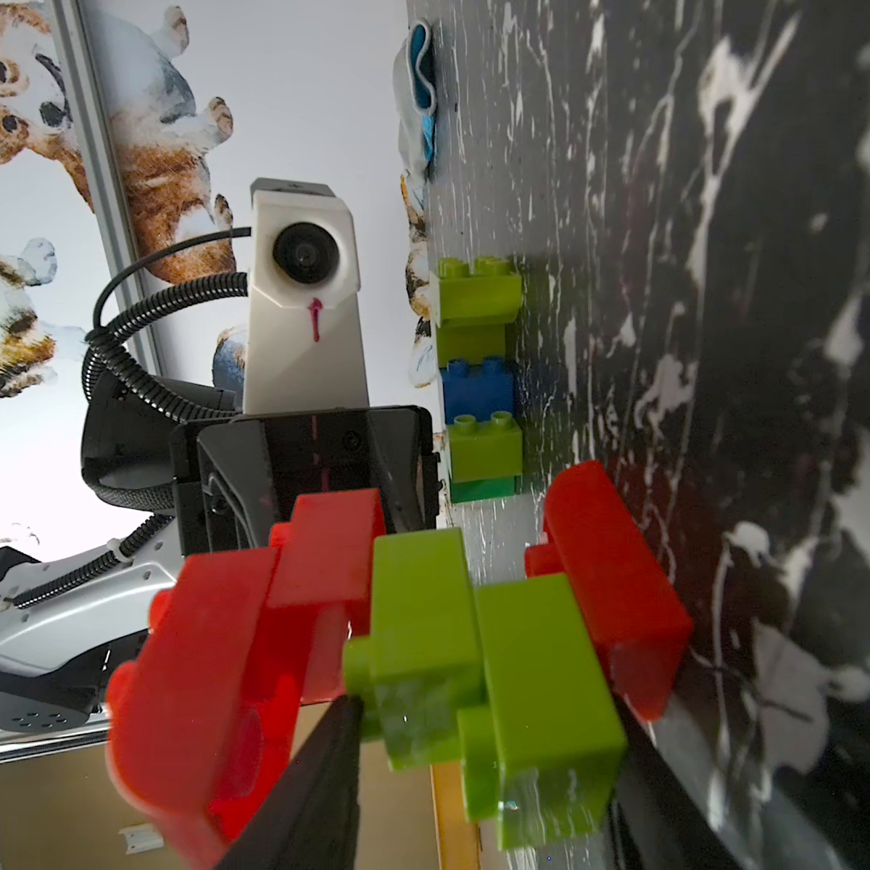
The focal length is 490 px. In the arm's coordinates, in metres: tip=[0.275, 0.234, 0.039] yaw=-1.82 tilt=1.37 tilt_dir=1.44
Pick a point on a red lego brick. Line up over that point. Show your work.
Red lego brick: at (599, 551)
Where the gripper would land: (487, 720)
Offset right in the picture: about -0.014 m (measured parallel to the ground, though from here the point appears right of the landing spot)
Offset up in the picture: about 0.023 m
Picture right, in the arm's axes = (cos(yaw), sin(yaw)) = (cos(-1.82), sin(-1.82)) = (-0.247, -0.969)
Picture up, in the arm's axes = (-sin(yaw), cos(yaw)) = (0.969, -0.247)
Move = offset right * picture right + offset up * picture up = -0.014 * (-0.247, -0.969) + 0.023 * (0.969, -0.247) = (0.026, 0.008) m
Target = tip + move = (0.275, 0.234) + (0.026, 0.008) = (0.301, 0.242) m
Length of the move = sqrt(0.026^2 + 0.008^2) = 0.027 m
Already lined up (within 0.02 m)? 0.027 >= 0.02, so no
